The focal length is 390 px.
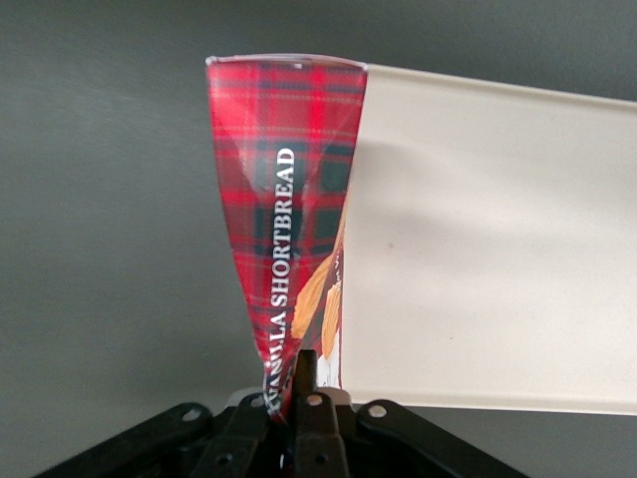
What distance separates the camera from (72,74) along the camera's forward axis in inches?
10.58

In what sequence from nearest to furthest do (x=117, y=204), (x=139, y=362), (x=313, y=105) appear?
(x=313, y=105), (x=117, y=204), (x=139, y=362)

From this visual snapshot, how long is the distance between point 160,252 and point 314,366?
7.84 inches

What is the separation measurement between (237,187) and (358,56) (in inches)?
8.94

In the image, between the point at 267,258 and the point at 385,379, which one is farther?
the point at 385,379

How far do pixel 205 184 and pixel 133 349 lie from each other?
0.490ft

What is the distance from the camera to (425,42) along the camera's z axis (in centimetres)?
28.1

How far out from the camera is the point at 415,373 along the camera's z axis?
13.16 inches

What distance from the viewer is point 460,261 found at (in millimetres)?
317

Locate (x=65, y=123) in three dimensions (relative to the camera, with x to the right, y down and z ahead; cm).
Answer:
(-18.0, -8.2, 27.5)

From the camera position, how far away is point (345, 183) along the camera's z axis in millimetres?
95

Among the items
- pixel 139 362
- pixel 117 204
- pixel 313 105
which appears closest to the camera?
pixel 313 105

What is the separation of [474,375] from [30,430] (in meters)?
0.38

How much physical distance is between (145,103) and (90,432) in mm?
276

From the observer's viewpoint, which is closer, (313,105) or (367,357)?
(313,105)

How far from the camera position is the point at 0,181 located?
11.01 inches

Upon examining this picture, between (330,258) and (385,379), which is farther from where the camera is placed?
(385,379)

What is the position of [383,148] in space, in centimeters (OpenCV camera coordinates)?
(4.9, -6.9, 29.3)

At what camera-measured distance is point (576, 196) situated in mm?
313

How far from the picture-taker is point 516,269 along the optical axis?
1.057 feet

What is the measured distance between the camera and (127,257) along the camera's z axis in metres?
0.30

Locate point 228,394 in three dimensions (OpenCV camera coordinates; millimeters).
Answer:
(-77, 133, 329)

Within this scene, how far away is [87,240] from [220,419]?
0.779ft
